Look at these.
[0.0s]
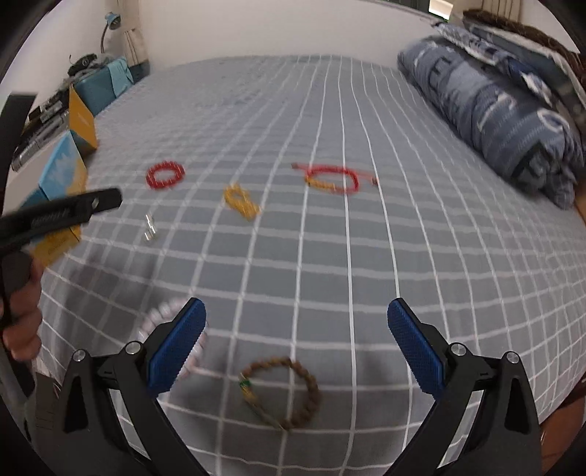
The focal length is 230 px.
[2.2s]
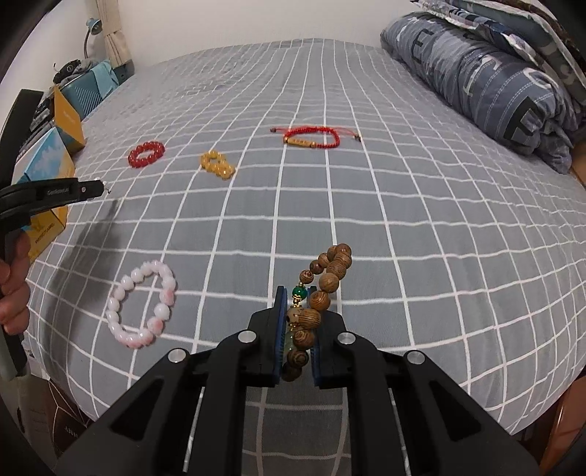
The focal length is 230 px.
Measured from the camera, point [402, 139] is 28.4 centimeters away.
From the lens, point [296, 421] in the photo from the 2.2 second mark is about 10.0 centimeters away.
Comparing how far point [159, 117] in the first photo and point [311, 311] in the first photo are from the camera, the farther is point [159, 117] in the first photo.
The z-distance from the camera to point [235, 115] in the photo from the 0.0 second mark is 46.9 centimeters.
